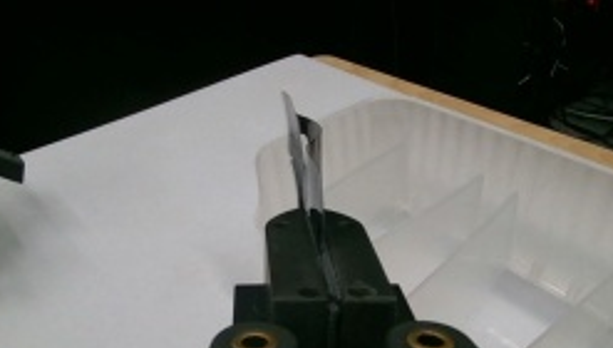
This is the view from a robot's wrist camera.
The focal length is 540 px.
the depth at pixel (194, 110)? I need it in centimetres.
61.7
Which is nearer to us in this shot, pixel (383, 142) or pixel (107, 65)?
pixel (383, 142)
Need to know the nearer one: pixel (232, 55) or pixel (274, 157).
pixel (274, 157)
